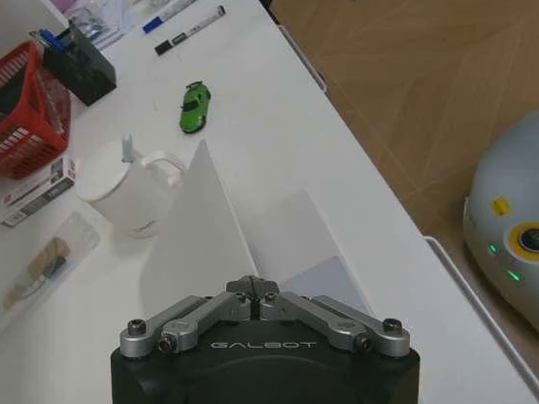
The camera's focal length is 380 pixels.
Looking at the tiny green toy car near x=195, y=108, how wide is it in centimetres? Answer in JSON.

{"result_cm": 3.7}

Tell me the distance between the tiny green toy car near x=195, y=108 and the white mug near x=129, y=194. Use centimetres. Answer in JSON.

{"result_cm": 17.4}

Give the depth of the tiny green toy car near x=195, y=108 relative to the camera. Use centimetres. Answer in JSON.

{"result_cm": 53.2}

